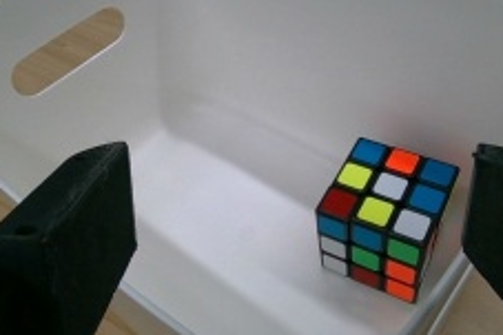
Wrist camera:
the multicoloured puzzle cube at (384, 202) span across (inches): 2.2
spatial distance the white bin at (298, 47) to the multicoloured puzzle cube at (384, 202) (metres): 0.113
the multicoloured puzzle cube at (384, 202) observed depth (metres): 0.239
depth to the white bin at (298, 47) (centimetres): 29.5
